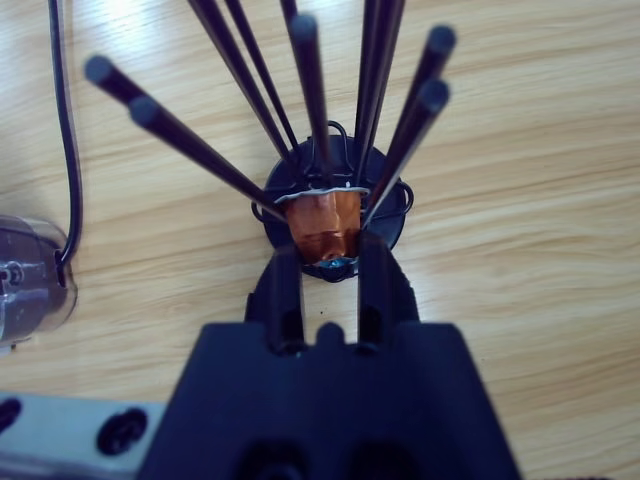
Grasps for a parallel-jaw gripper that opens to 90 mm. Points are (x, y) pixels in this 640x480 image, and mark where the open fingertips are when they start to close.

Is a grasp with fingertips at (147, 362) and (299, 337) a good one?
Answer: No

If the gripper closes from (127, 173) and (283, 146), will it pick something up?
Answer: Yes

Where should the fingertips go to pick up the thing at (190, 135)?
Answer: [[198, 217], [245, 107]]

